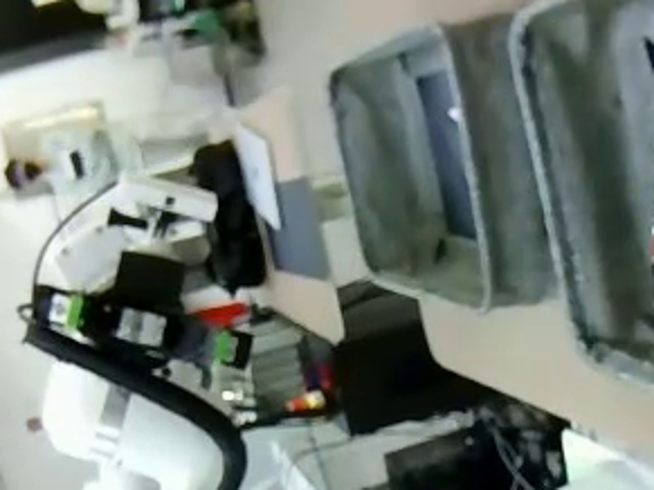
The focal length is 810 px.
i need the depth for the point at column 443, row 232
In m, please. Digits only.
0.834
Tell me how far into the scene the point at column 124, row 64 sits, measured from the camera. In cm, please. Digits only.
611.3
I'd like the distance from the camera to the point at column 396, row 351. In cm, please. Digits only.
187.2
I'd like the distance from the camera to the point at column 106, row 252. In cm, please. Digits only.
63.5
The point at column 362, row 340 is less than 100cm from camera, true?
No
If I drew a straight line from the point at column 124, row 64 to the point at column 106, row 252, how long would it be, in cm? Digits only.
582.0
